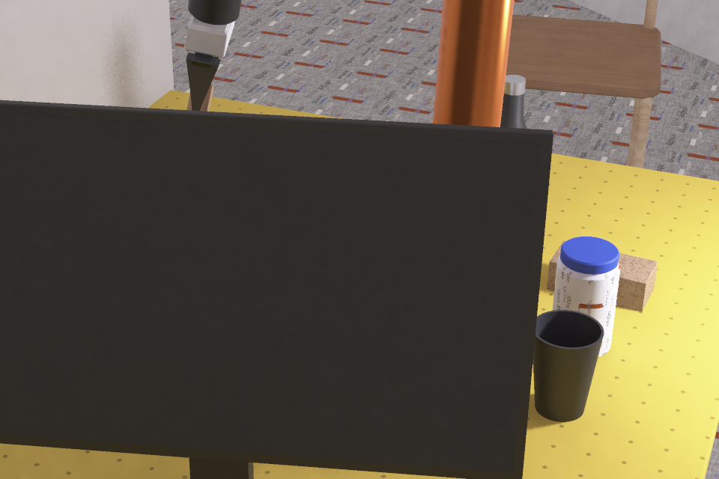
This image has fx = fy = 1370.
The estimated depth of the cup at x=565, y=365 from the camera is 1.5m.
The camera depth at the jar at x=589, y=281 is 1.6m.
Between the surface at x=613, y=272 and the surface at x=197, y=423, the one more in the foreground is the surface at x=197, y=423.
The surface at x=514, y=60 and the surface at x=613, y=272 sit about 1.7m from each other.
Seen from the camera, the surface at x=568, y=340 lies at a depth of 1.5m.
The 3D distance between the surface at x=205, y=476 and the jar at x=589, y=281 comes to 0.5m.
